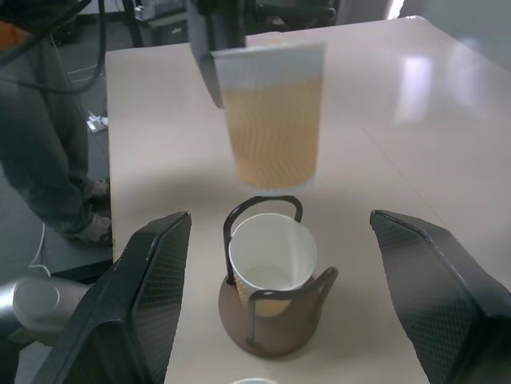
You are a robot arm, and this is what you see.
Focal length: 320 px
Operator: Grasp planning: width of the cup at (270, 84)? Tell me briefly.
Robot: 0.056 m, roughly.
Operator: How long would the cup at (270, 84) be if I held it up to a ruler? Answer in a sentence.
Robot: I make the cup at (270, 84) about 0.090 m.
